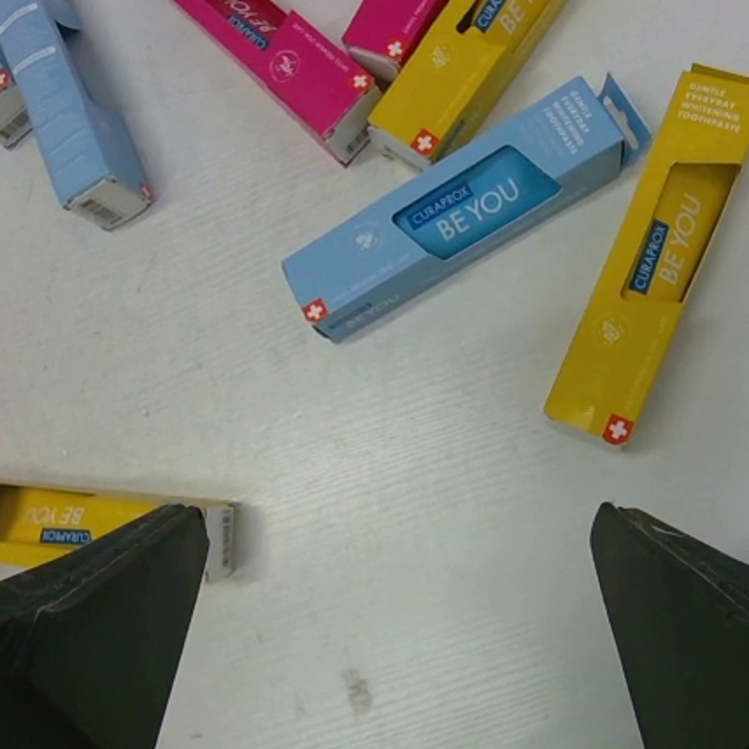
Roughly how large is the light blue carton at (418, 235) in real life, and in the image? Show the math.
True size ≈ 17.0 cm
Endpoints: (302, 306), (632, 106)
Size in the image = √((632 - 302)² + (306 - 106)²) = 386 px
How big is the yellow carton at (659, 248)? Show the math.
True size ≈ 15.7 cm
Endpoints: (583, 430), (732, 74)
Size in the image = √((732 - 583)² + (430 - 74)²) = 386 px
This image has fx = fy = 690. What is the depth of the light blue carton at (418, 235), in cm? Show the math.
Distance = focal length × true size / size in the image = 690 × 17.0 / 386 = 30.4 cm
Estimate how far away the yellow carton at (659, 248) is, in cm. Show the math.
Distance = focal length × true size / size in the image = 690 × 15.7 / 386 = 28.1 cm
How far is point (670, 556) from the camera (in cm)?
10.9
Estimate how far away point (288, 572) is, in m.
0.34
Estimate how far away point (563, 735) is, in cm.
29.6
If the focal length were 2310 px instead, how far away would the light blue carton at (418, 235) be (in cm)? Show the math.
Distance = focal length × true size / size in the image = 2310 × 17.0 / 386 = 101.7 cm
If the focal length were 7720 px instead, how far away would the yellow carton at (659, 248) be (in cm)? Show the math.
Distance = focal length × true size / size in the image = 7720 × 15.7 / 386 = 314.0 cm
